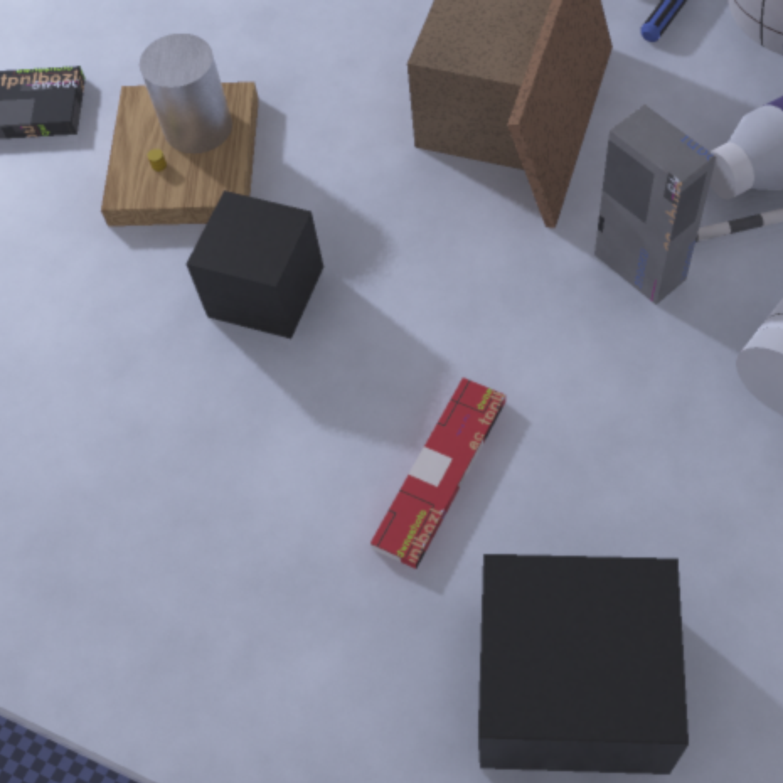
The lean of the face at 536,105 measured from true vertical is 17°.
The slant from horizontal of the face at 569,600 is 0°.
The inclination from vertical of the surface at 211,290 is 0°.
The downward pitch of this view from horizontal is 60°.
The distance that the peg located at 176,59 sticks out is 56 mm.
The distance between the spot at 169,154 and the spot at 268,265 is 140 mm.
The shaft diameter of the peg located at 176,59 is 43 mm.
